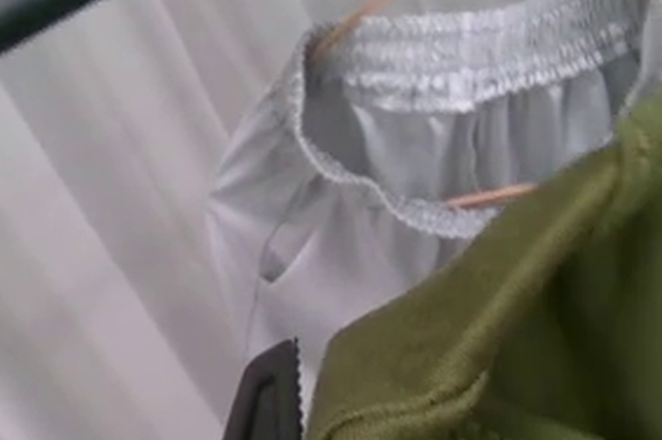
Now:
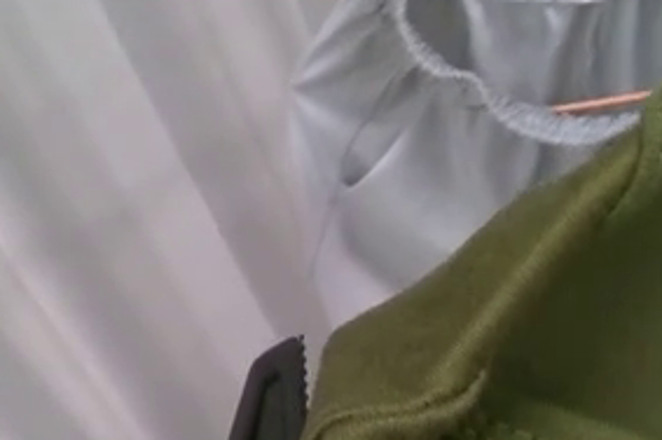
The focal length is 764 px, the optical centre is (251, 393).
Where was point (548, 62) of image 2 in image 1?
[437, 163]
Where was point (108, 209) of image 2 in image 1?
[45, 312]
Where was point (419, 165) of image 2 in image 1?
[332, 260]
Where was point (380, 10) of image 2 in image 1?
[281, 126]
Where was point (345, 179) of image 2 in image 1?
[265, 275]
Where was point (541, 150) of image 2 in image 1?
[439, 244]
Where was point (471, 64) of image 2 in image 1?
[368, 168]
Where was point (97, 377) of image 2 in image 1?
out of view
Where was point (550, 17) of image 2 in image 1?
[434, 125]
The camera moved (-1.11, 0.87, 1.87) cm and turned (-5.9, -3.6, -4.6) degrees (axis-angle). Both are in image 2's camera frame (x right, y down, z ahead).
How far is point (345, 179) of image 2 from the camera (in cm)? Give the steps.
Same point in image 1: (265, 275)
Lens distortion: small
Without the rotation = (265, 275) rotated by (5.9, 3.6, 4.6) degrees = (327, 196)
Disparity in x = 327 - 345 = -18 px
Pixels from centre = 327 - 251 = 76 px
Depth = (focal length * move right - pixels from centre * move ahead) / disparity = (764 * (-1.11) - 76 * 1.87) / (-18) = (-848.04 - 142.12) / (-18) = -990.16 / (-18) = 55.0 cm
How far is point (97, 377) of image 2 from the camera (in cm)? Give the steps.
Same point in image 1: out of view, so can't triangulate
Depth ~ 104.6 cm
